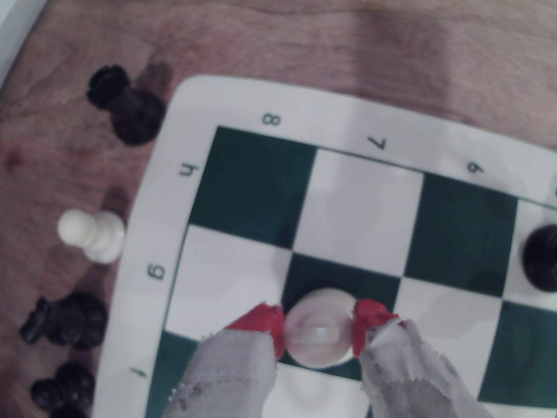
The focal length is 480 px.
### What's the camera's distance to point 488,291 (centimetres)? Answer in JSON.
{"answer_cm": 14.9}

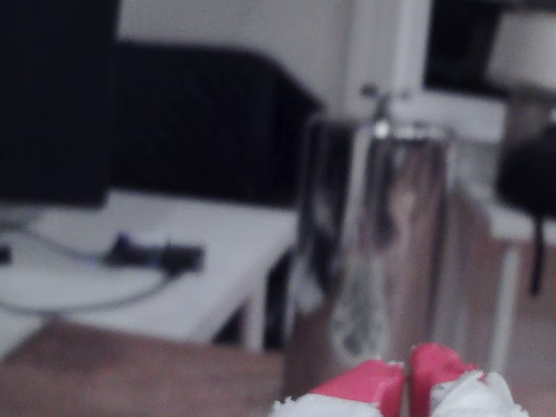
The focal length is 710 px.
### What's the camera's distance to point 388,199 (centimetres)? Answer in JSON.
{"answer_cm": 29.1}

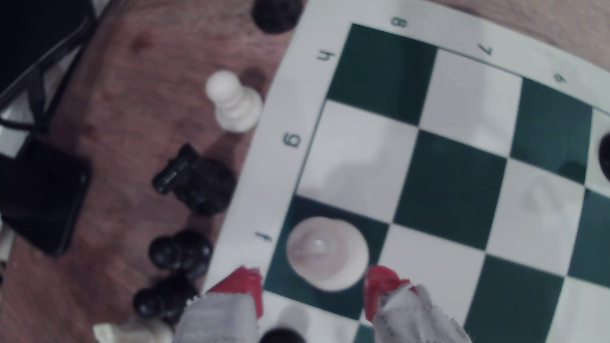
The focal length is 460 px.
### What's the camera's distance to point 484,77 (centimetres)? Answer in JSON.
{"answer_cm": 17.1}

